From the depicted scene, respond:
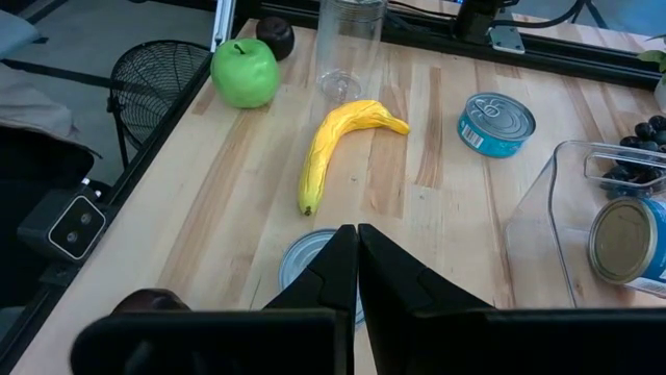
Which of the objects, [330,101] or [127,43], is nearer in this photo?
[330,101]

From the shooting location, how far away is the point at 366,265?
8.6cm

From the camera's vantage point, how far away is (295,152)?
38.8 centimetres

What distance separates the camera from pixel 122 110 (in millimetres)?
1138

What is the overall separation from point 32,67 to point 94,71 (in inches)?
11.72

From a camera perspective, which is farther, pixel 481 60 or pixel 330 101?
pixel 481 60

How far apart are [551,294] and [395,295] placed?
0.323m

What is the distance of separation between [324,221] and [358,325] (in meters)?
0.104

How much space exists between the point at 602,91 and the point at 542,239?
0.332 metres

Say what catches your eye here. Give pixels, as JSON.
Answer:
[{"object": "tin", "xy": [304, 261]}]

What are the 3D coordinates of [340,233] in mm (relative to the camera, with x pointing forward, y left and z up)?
(97, -3, -14)

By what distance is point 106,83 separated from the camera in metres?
1.660

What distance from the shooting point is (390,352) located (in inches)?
2.79

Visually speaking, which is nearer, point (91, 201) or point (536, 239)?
point (91, 201)

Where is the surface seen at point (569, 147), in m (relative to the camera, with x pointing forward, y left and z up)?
(0.279, -0.198, 0.031)

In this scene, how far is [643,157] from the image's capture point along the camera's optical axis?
0.942 ft

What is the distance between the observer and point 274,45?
0.458m

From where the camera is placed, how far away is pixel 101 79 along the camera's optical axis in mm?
1681
